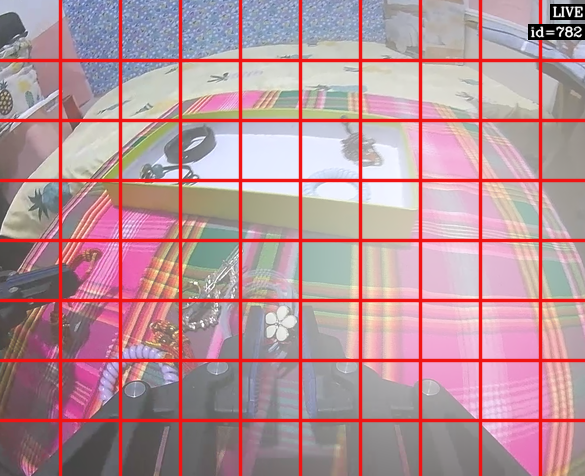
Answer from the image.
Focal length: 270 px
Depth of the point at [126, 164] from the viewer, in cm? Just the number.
24.7

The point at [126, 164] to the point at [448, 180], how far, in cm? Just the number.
33.4

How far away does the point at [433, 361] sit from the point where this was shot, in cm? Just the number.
12.3

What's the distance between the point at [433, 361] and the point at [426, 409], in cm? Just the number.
8.1

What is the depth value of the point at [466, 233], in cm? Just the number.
18.3

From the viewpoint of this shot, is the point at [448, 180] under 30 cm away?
Yes

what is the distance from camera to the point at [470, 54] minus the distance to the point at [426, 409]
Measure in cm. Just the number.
89.9

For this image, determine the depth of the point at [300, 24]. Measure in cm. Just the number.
112.0

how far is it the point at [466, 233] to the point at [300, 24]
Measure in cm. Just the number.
148.2

